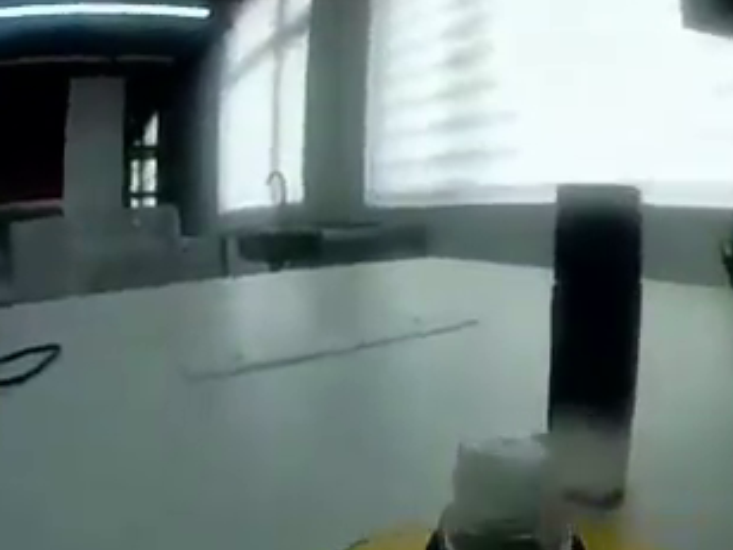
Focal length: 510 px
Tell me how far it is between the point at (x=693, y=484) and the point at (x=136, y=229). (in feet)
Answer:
4.6 ft or so.
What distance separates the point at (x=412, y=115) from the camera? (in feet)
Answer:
The depth is 6.7 ft.
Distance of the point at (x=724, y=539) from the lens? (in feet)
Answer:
Depth: 0.4 ft.
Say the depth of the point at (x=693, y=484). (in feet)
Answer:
The camera is 0.6 ft from the point at (x=693, y=484).
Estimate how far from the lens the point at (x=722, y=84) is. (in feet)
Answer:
Looks like 3.2 ft.
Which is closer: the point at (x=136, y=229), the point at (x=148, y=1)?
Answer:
The point at (x=136, y=229) is closest.
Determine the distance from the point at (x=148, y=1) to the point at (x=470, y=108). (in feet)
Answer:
Straight line: 10.3 ft.
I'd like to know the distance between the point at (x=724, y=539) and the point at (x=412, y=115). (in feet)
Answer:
That's roughly 6.8 ft.
